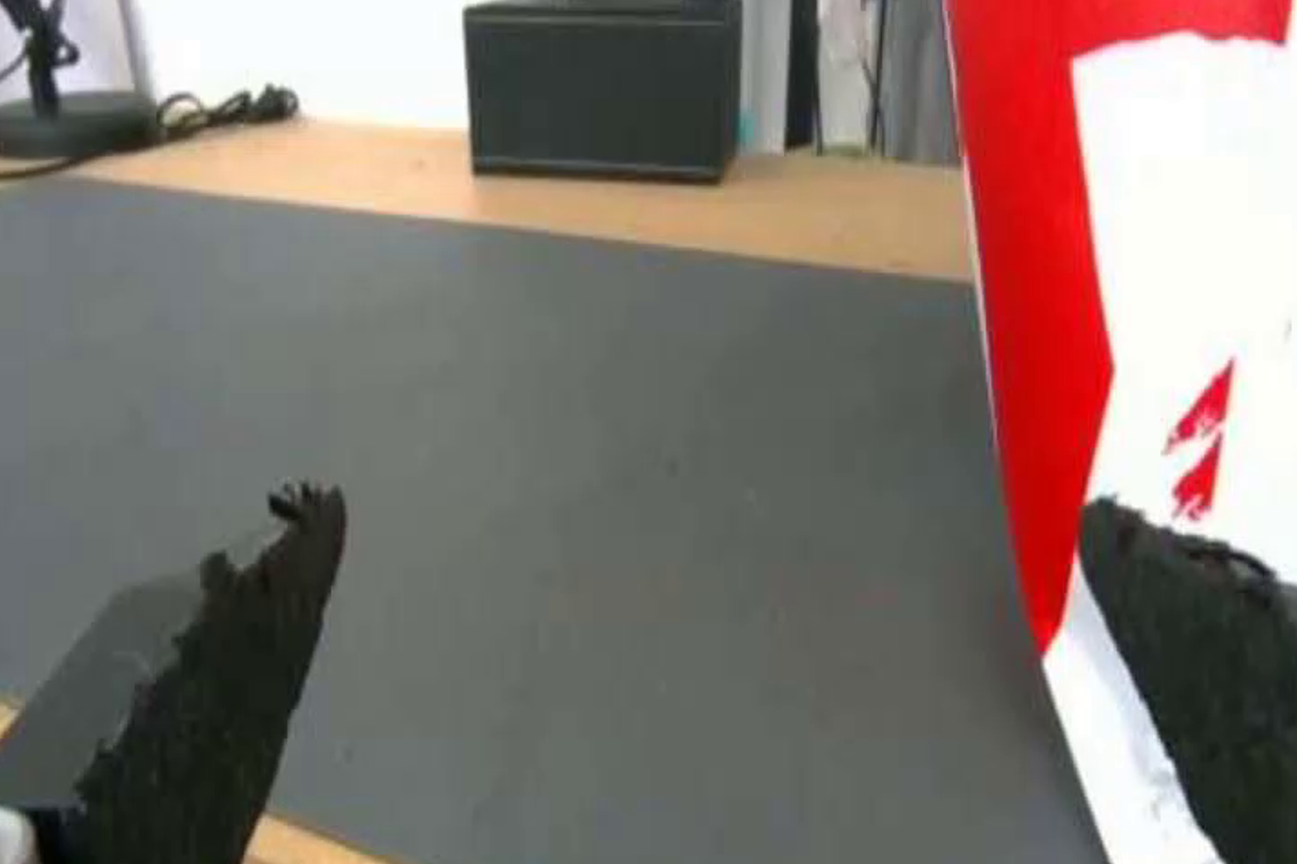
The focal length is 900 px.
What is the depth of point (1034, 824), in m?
0.234
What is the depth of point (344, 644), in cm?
29.2
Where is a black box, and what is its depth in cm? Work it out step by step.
Pixel: (597, 86)
Endpoints: (468, 82), (738, 91)
Apparent span = √((738 − 468)² + (91 − 82)²) = 270 px
Real span ≈ 21.0 cm
Depth = focal length × real span ÷ apparent span = 900 × 21.0 ÷ 270 = 70.0 cm
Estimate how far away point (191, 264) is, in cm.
55.4
